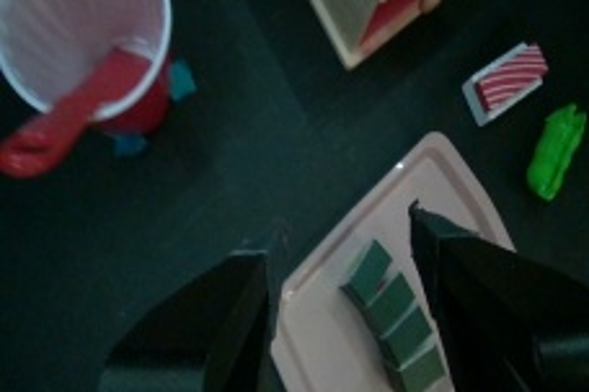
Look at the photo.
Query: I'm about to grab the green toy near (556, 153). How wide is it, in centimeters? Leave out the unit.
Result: 3
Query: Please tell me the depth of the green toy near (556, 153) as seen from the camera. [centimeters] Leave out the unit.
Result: 40
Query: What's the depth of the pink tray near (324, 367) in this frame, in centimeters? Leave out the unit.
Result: 34
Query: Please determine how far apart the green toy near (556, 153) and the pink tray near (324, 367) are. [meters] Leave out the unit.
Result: 0.28
